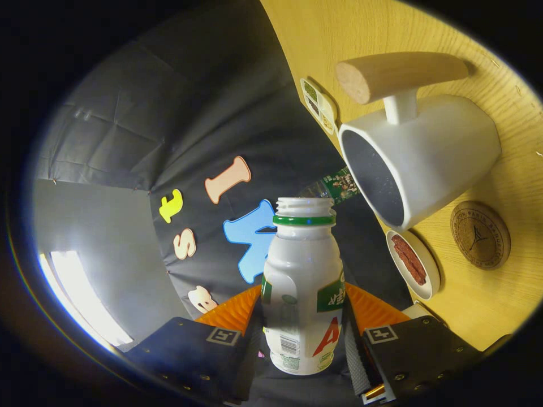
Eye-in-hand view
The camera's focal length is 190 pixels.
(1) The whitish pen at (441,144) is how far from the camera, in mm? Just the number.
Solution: not found
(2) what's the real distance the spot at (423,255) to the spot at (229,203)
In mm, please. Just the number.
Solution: 849
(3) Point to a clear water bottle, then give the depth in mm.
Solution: not in view
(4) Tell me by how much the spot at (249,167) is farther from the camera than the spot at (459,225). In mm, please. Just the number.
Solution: 770
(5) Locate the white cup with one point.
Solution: (419,161)
